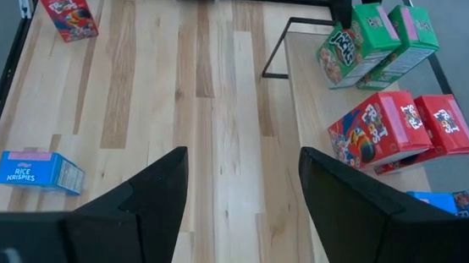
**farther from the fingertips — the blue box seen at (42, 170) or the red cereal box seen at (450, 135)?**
The blue box.

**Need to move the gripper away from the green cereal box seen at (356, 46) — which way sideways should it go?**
Left.

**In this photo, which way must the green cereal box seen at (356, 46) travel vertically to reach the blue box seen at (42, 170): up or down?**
Down.

